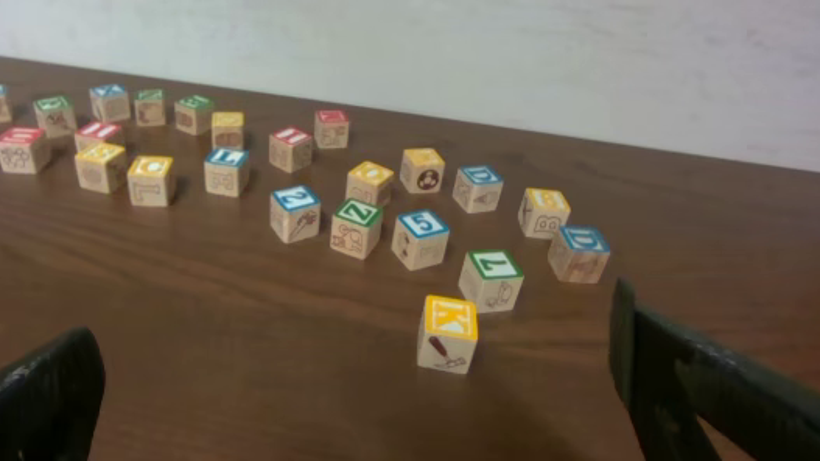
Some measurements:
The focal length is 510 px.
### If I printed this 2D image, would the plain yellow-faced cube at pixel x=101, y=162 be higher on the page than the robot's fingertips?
yes

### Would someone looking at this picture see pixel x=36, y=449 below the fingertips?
yes

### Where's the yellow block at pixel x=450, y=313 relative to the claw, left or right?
right

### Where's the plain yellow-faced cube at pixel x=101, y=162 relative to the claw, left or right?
left

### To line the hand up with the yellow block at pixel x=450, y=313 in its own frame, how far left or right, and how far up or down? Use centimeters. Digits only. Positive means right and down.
[6.2, 12.5]

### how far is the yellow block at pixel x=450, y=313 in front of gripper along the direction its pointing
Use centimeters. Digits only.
16.6

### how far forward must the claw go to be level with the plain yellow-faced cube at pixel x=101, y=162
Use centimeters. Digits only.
30.5

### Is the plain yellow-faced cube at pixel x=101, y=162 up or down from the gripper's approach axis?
down

